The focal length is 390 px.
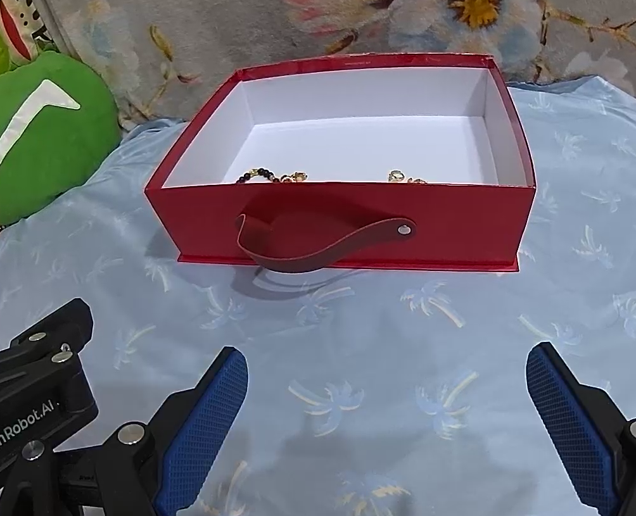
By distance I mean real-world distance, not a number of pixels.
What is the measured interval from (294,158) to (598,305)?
0.365 metres

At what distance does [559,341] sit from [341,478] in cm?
18.5

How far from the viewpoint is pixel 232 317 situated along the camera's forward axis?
324 millimetres

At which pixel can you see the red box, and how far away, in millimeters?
(343,227), 311 millimeters

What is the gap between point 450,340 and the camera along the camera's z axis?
0.888 feet

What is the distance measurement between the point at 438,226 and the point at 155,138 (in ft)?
1.674

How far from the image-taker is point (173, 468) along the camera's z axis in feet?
0.234

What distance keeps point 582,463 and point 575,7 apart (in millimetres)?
571

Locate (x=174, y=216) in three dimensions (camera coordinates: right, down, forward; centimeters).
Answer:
(-13.4, -3.7, 34.6)

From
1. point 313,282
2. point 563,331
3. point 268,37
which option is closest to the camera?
point 563,331

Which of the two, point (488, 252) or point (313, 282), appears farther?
point (313, 282)

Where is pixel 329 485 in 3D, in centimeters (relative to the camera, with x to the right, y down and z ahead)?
(0.1, 13.8, 21.0)

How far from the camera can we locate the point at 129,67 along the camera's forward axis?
577 millimetres

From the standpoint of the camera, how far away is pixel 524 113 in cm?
44.7

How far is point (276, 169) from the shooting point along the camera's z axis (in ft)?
1.496

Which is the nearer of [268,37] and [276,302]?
[276,302]

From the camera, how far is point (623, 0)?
0.322 meters

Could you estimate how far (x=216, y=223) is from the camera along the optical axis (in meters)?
0.340
